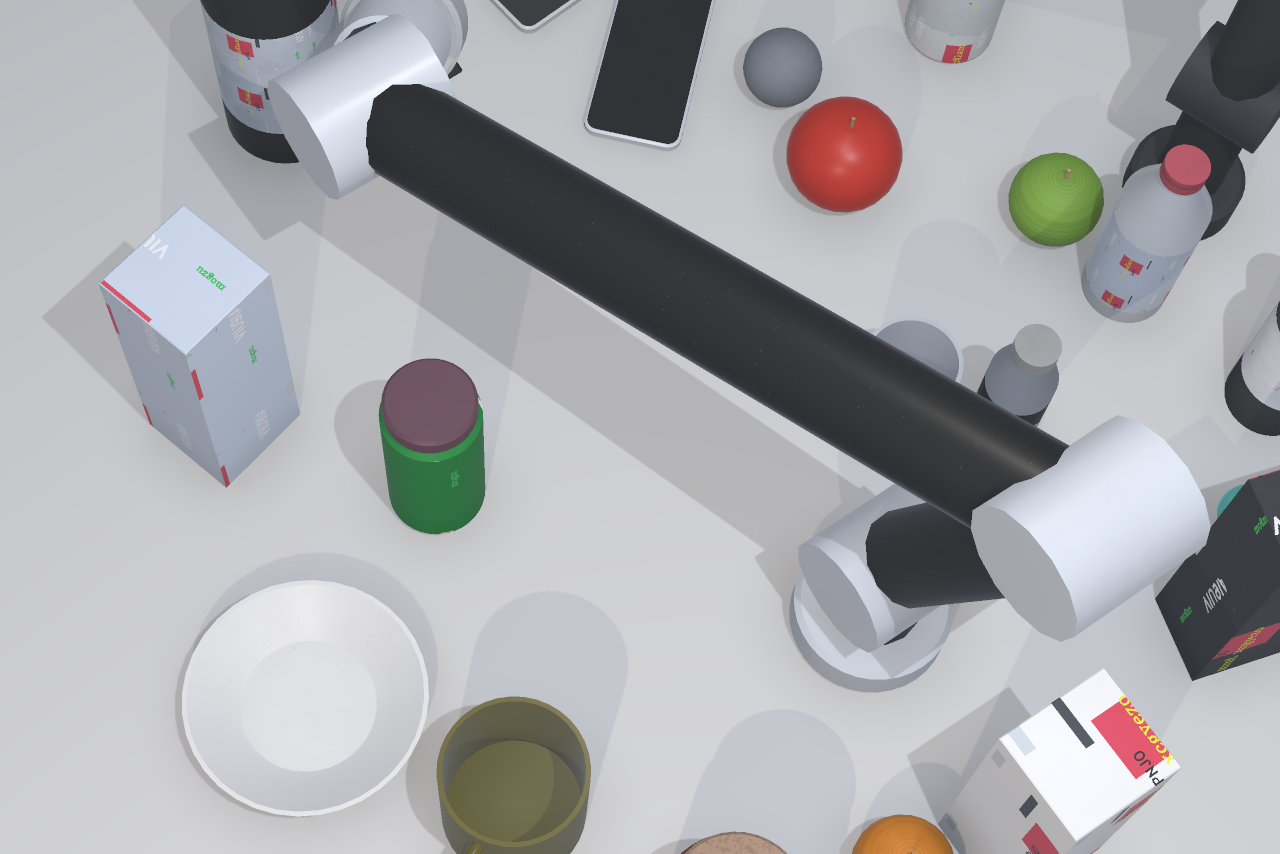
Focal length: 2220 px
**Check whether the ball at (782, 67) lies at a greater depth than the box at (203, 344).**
Yes.

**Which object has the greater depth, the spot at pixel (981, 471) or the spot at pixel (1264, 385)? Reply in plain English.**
The spot at pixel (1264, 385) sits farther back.

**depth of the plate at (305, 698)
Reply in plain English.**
Roughly 141 centimeters.

